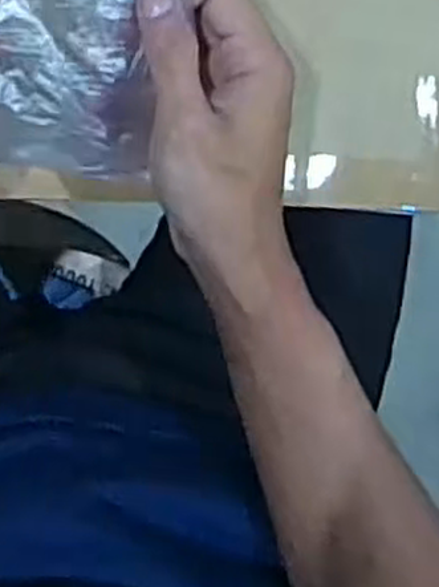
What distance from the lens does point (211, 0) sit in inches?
15.83

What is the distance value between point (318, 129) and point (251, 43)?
10.8cm

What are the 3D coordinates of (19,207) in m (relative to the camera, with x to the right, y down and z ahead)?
(-0.185, -0.079, 0.896)

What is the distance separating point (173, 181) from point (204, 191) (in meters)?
0.01

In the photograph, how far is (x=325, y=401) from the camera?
43.2 cm

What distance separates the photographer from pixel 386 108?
0.51 m

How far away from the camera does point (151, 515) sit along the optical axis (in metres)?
0.48

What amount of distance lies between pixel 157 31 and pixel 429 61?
180mm

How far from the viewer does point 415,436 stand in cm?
141.1

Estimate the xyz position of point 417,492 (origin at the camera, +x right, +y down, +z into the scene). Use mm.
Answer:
(88, 88, 473)

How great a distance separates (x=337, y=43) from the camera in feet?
1.61

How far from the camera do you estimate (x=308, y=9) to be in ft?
1.59

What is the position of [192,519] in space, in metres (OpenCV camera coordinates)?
(-0.014, 0.106, 0.486)

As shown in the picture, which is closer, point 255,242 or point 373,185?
point 255,242

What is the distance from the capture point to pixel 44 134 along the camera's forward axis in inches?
16.49

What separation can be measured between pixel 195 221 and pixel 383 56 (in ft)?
0.54

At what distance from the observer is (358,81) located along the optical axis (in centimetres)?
50.1

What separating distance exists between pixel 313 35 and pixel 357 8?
0.093 feet

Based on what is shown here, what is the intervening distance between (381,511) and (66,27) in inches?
9.88
